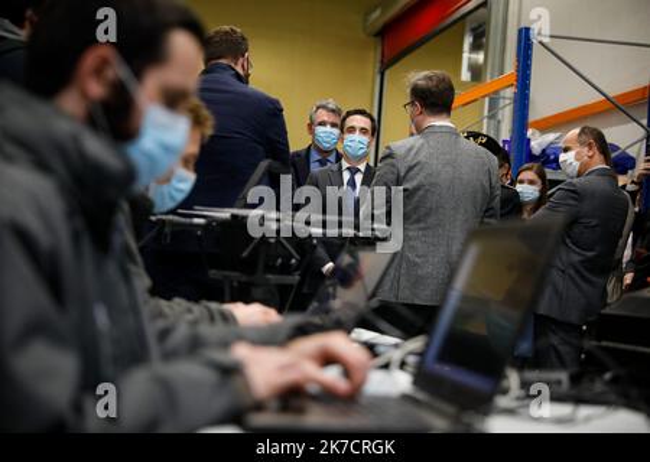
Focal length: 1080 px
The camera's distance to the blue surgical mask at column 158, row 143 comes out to one hundred ninety centimetres.
